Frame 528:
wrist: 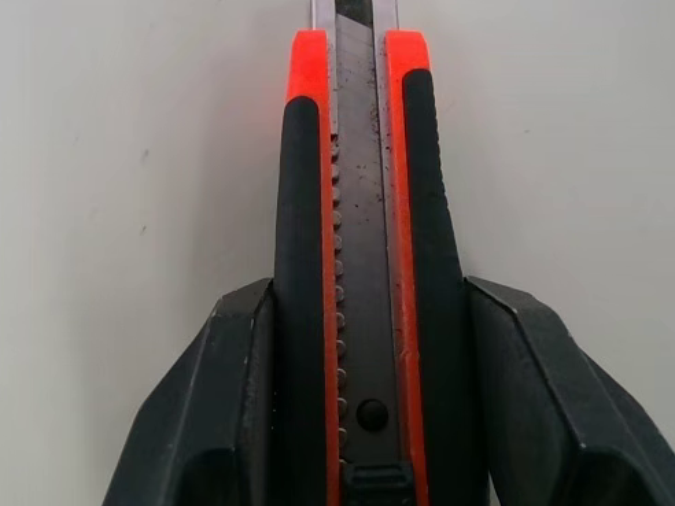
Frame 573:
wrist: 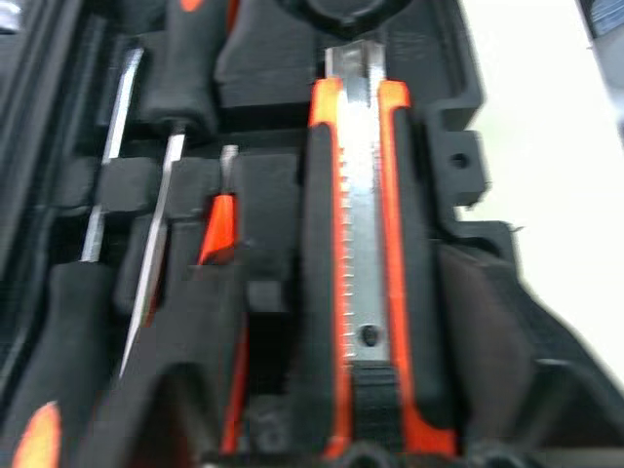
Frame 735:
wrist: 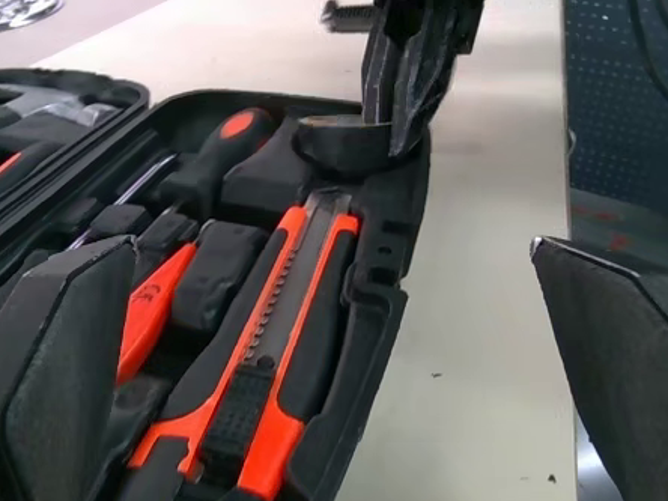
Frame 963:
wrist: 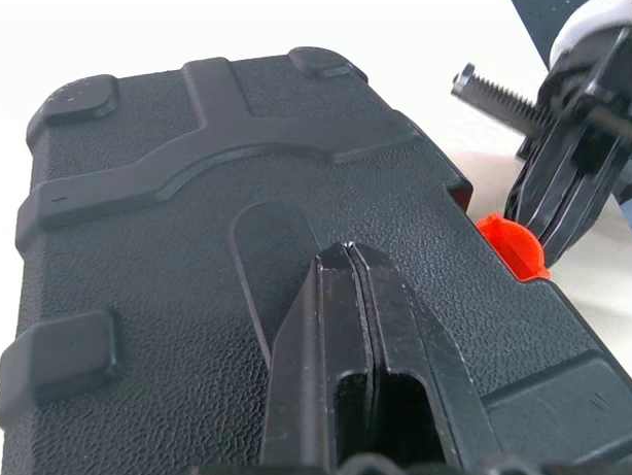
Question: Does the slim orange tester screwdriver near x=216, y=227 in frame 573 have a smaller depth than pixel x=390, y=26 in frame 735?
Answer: yes

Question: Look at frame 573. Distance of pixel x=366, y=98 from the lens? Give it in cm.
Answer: 12.7

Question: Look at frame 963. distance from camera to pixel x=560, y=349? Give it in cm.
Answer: 10.1

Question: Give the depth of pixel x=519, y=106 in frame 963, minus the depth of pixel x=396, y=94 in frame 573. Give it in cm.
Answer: 4.5

